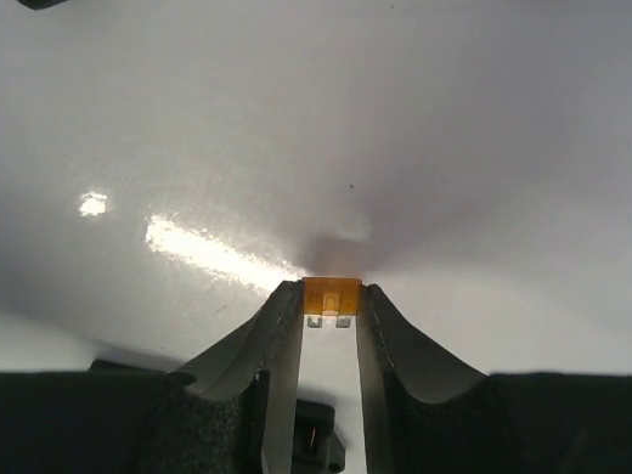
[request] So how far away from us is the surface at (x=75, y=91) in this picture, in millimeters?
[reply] about 136mm
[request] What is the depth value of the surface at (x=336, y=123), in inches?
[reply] about 5.3in
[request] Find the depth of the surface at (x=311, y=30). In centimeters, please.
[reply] about 12.4cm
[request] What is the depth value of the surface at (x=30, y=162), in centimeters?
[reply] about 14.7cm
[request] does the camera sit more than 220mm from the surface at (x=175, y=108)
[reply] no
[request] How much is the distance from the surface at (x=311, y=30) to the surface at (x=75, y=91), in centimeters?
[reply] about 6.8cm
